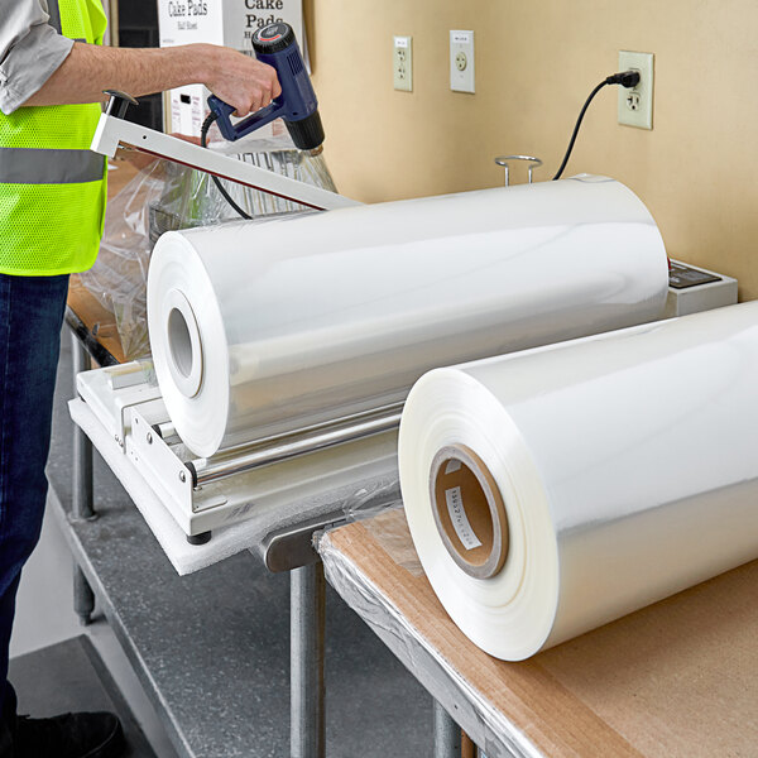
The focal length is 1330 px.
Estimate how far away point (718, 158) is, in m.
1.520
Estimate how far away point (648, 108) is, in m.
1.582
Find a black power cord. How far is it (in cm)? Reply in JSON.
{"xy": [610, 80], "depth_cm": 160.0}
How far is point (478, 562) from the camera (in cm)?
111.3
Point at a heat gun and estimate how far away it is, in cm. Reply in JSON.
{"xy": [289, 99], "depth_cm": 165.5}
